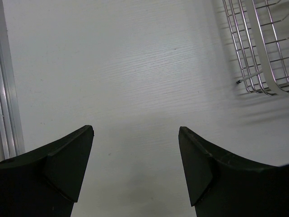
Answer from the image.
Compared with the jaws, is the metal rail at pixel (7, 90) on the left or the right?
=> left
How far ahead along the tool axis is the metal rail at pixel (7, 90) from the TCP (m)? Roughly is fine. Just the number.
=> 0.16
